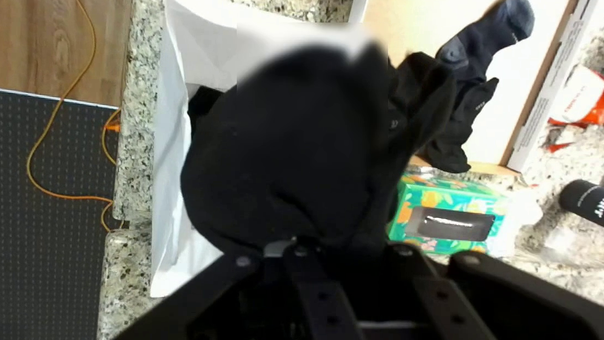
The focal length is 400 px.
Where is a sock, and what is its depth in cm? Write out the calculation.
Pixel: (443, 152)
Edges: (443, 170), (471, 84)
Apparent size = √((471 − 443)² + (170 − 84)²) = 90 px
Actual size ≈ 14.8 cm
Distance = focal length × actual size ÷ apparent size = 400 × 14.8 ÷ 90 = 65.8 cm
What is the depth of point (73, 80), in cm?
130.5
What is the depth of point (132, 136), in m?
0.579
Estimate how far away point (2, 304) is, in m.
1.515
